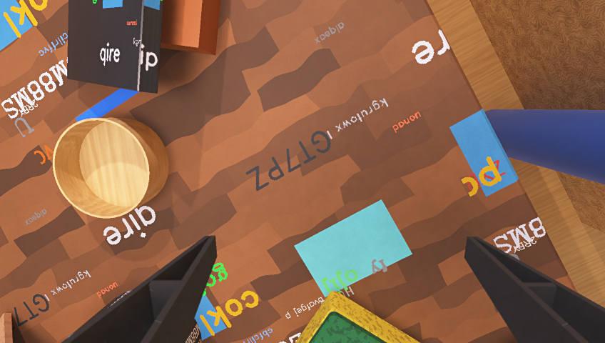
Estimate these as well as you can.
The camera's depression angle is 79 deg.
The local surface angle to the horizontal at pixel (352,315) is 88 deg.
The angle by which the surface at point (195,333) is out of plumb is 1 deg.
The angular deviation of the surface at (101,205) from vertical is 2 deg.
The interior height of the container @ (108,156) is 18 millimetres.
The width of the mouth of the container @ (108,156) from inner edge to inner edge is 50 millimetres.
